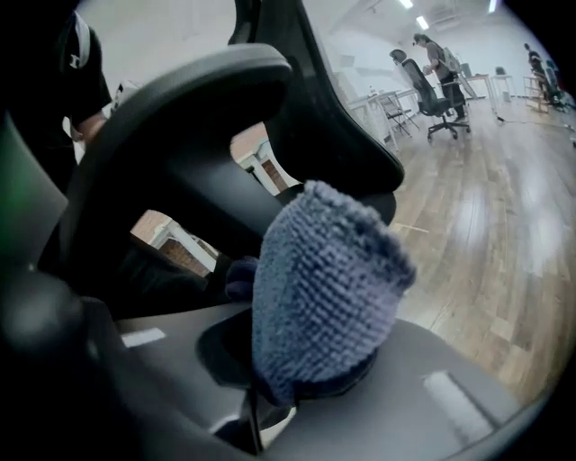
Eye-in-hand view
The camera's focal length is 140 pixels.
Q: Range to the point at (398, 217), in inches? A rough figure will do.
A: About 28 in
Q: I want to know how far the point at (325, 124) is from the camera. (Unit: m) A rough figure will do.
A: About 0.23 m
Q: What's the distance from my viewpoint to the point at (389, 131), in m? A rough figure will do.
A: About 1.82 m
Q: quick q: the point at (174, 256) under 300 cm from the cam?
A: Yes
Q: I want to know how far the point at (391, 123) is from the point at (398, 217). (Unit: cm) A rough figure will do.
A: About 257 cm
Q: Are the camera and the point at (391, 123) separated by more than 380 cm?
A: No
